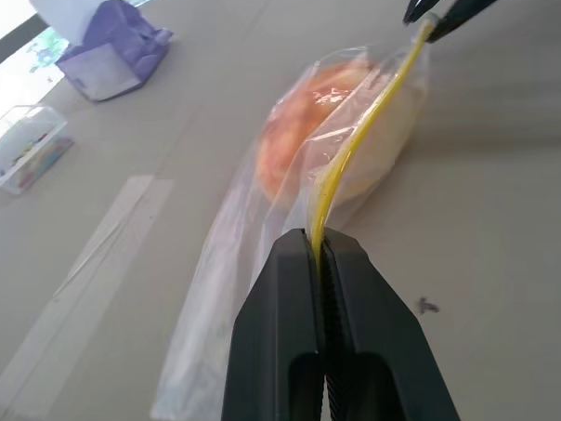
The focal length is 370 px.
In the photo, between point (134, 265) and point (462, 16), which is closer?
point (462, 16)

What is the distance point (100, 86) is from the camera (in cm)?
44.6

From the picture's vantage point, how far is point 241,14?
1.527 ft

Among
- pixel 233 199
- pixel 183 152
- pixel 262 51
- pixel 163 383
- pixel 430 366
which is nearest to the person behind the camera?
pixel 430 366

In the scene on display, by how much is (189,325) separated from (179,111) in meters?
0.235

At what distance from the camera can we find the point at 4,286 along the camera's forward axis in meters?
0.280

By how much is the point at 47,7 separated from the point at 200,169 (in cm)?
28.5

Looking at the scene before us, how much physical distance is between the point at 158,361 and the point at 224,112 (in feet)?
0.690

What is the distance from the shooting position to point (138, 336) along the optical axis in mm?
195

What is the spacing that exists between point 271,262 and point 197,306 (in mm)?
128

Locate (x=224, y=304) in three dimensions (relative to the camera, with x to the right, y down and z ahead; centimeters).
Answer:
(-2.8, 4.7, 18.3)

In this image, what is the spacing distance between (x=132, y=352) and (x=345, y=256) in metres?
0.160

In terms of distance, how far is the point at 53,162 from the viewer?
39.8cm

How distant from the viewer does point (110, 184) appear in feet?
1.038

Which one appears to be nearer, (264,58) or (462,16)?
(462,16)

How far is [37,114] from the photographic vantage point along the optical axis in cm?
42.9

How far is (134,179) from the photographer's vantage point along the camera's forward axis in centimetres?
30.6

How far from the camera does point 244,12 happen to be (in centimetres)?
46.1

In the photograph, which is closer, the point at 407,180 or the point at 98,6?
the point at 407,180

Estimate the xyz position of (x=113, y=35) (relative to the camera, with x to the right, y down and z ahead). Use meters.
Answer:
(-0.186, -0.196, 0.404)

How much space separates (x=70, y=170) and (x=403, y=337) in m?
0.396

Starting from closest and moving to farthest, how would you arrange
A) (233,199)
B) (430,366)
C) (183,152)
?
(430,366) → (233,199) → (183,152)

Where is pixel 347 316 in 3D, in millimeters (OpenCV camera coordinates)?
(12, 19, 64)
